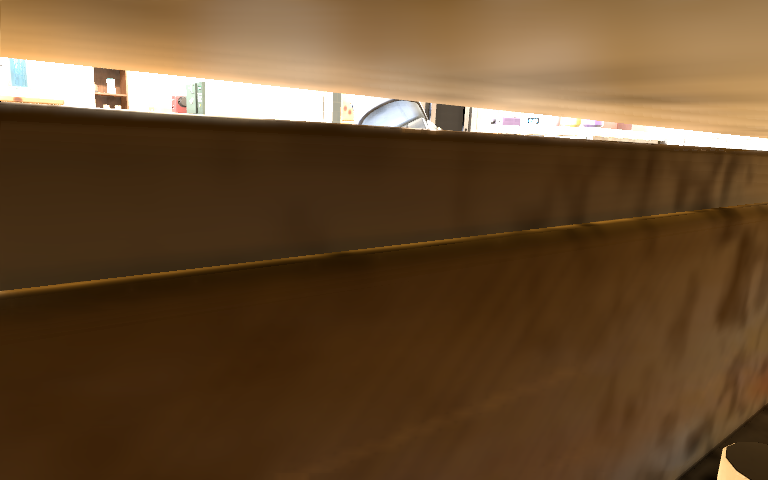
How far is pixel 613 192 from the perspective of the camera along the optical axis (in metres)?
0.153

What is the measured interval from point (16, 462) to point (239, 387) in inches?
1.08

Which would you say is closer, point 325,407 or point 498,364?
point 325,407

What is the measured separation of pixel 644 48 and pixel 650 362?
0.153 m

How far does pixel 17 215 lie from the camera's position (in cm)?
6.5

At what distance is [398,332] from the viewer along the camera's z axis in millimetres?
95

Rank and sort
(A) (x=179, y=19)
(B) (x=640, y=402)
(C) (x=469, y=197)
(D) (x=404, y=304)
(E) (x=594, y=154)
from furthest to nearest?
(B) (x=640, y=402) → (E) (x=594, y=154) → (C) (x=469, y=197) → (D) (x=404, y=304) → (A) (x=179, y=19)

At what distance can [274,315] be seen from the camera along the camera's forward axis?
78mm

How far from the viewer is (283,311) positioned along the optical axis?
0.079 metres

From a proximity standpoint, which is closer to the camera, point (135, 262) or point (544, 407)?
point (135, 262)

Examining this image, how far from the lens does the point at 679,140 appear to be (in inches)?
75.52

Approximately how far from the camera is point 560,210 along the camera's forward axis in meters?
0.138

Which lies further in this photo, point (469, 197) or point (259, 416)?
point (469, 197)

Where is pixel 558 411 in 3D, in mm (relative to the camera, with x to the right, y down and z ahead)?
(46, 45, 137)

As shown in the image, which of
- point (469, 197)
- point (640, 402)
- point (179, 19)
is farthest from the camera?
point (640, 402)

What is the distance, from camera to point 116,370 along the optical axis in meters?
0.066

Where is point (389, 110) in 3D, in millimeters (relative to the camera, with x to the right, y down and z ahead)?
(4, -103, 413)

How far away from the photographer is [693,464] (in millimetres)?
213

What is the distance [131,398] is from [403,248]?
0.167 feet

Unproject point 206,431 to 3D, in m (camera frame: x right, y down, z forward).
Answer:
(-0.026, 0.028, 0.075)

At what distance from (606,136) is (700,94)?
1.812m

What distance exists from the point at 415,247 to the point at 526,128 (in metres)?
1.882
